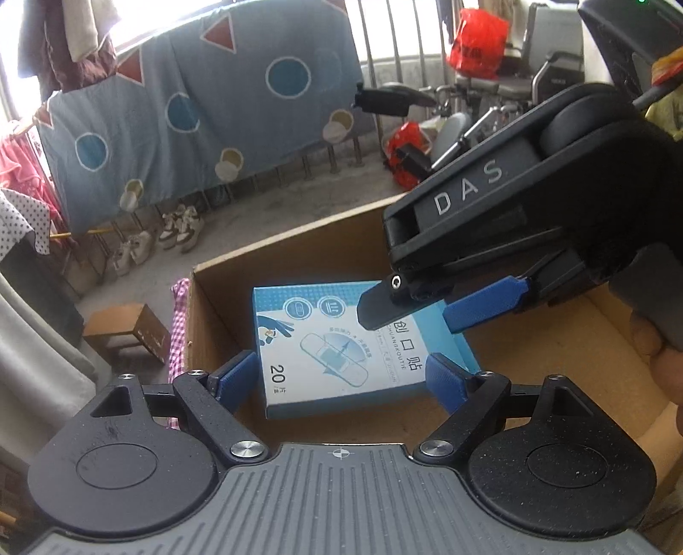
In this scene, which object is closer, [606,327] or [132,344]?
[606,327]

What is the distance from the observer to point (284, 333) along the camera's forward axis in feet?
0.480

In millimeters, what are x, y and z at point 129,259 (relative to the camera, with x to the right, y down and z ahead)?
(-1071, -109, 1348)

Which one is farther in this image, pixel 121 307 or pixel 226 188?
pixel 226 188

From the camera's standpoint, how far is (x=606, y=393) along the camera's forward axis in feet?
0.604

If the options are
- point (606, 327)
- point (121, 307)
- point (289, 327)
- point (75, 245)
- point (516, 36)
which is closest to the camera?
point (289, 327)

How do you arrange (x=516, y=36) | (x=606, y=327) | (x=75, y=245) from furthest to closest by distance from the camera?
(x=75, y=245) > (x=516, y=36) > (x=606, y=327)

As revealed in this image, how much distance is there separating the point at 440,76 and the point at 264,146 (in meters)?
1.012

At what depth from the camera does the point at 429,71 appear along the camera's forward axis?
1392 millimetres

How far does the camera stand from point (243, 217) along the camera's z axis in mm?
1462

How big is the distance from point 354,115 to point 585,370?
1529 mm

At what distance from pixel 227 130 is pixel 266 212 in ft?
1.466

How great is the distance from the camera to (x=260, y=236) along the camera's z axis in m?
1.310

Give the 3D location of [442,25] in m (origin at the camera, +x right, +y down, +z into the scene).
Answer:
(0.509, -1.314, 1.193)

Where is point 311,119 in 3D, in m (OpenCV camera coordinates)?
(-0.151, -0.777, 1.395)

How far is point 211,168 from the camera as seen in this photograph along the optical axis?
1407 millimetres

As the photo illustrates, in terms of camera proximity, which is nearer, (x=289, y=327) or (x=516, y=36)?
(x=289, y=327)

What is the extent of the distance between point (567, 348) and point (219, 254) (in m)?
1.277

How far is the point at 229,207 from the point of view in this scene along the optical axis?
1.568 metres

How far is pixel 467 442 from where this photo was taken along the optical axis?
6.4cm

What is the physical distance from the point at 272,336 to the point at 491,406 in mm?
100

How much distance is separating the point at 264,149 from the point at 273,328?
1.479 meters

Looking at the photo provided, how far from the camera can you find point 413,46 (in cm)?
128.7
